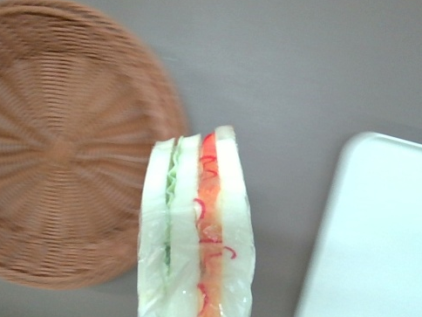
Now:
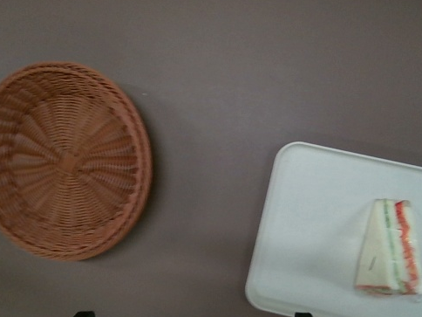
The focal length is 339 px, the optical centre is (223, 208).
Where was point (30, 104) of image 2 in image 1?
[3, 63]
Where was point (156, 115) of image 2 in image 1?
[186, 89]
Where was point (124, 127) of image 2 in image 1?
[141, 103]
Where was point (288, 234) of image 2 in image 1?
[355, 251]
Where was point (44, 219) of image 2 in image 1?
[21, 229]
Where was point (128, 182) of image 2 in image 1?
hidden
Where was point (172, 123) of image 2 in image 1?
[208, 101]
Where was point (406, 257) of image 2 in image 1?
out of view
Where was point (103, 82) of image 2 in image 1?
[119, 35]
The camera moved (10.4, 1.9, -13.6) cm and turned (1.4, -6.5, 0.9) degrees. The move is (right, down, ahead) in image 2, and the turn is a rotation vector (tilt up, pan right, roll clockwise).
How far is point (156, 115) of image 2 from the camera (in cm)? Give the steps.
Same point in image 1: (186, 89)
Lens distortion: small
Without the rotation = (186, 89) rotated by (-1.4, 6.5, -0.9) degrees = (223, 99)
Shift in x = 223 - 156 = 67 px
Pixels from centre = 223 - 223 = 0 px
Depth = (focal length × move right - pixels from centre × move ahead) / shift = (339 × 10.4 - 0 × (-13.6)) / 67 = (3525.6 - 0) / 67 = 3525.6 / 67 = 52.6 cm
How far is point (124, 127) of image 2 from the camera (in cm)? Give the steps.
Same point in image 1: (141, 103)
Lens distortion: small
Without the rotation = (141, 103) rotated by (-1.4, 6.5, -0.9) degrees = (180, 115)
Shift in x = 180 - 124 = 56 px
Pixels from centre = 180 - 223 = -43 px
Depth = (focal length × move right - pixels from centre × move ahead) / shift = (339 × 10.4 - (-43) × (-13.6)) / 56 = (3525.6 - 584.8) / 56 = 2940.8 / 56 = 52.5 cm
